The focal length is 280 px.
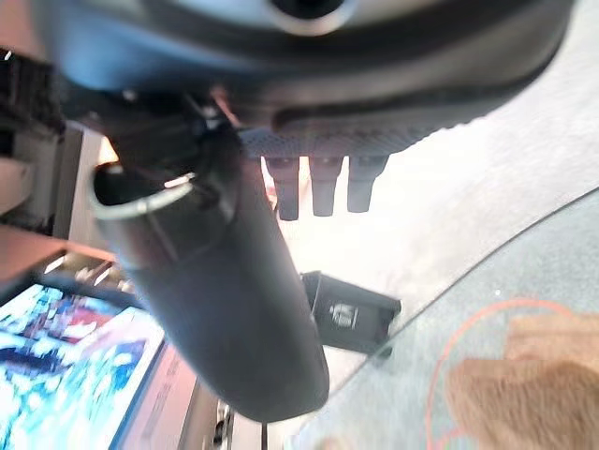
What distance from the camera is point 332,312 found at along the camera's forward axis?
837 millimetres

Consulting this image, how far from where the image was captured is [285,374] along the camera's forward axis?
0.07 m

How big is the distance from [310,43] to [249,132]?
0.92 inches

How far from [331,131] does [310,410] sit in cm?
8.1

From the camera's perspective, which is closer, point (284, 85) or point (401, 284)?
point (284, 85)

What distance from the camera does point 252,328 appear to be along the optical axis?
67 millimetres

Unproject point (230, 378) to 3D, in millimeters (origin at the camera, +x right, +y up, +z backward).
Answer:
(-17, -36, -71)

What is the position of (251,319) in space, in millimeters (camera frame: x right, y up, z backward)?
(-11, -20, -66)

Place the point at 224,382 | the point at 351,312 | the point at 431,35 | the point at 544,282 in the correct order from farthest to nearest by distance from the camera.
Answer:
the point at 351,312
the point at 544,282
the point at 224,382
the point at 431,35

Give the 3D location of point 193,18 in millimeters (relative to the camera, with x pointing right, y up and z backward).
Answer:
(-15, 32, -42)

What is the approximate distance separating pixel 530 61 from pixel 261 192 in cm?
5.4

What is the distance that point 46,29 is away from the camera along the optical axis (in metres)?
0.04

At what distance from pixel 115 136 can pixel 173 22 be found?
0.076ft

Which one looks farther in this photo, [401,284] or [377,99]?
[401,284]

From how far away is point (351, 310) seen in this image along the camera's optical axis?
2.810ft

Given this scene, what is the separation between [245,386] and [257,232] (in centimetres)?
4.2

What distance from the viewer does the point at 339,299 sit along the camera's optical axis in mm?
853

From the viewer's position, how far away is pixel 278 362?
0.239 feet

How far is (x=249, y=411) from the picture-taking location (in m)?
0.08

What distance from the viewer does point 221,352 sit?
0.07 meters

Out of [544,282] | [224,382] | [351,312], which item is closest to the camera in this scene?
[224,382]

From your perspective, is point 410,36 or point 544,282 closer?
point 410,36

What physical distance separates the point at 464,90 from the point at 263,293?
5.7 cm
